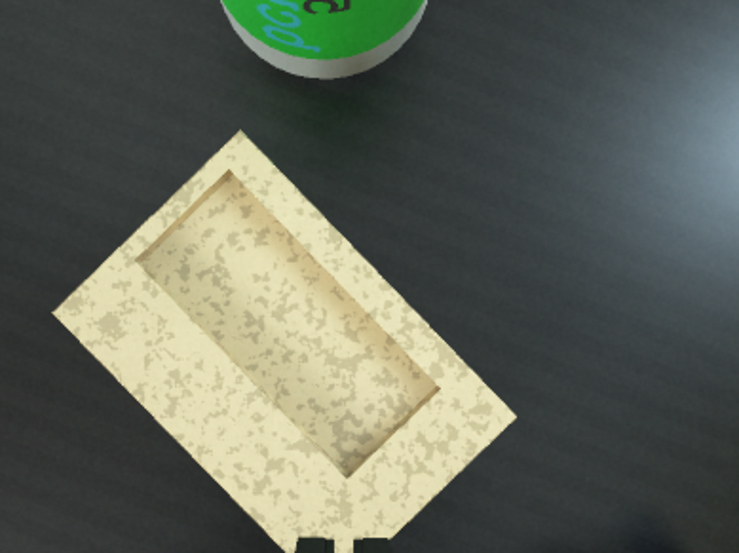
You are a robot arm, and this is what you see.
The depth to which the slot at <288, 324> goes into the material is 6 mm.
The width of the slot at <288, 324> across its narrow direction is 34 mm.
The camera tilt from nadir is 4°.
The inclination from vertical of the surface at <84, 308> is 90°.
